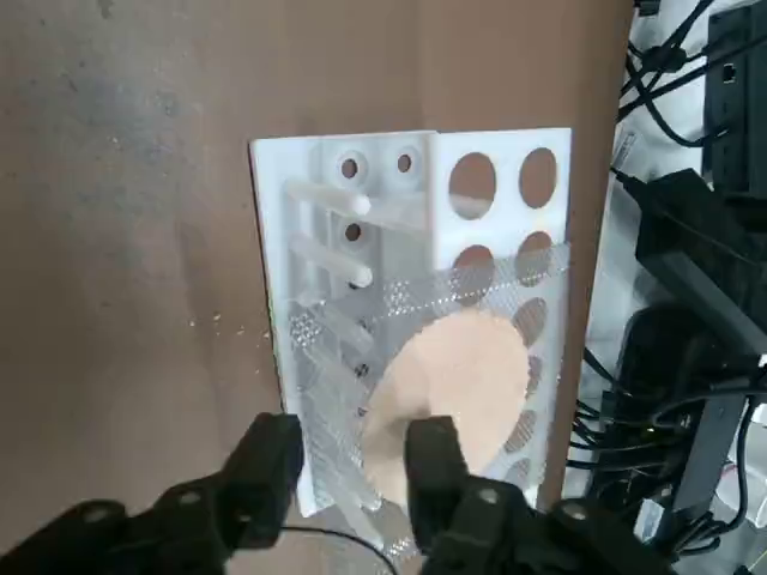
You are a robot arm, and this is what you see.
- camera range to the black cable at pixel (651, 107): 33.9 centimetres
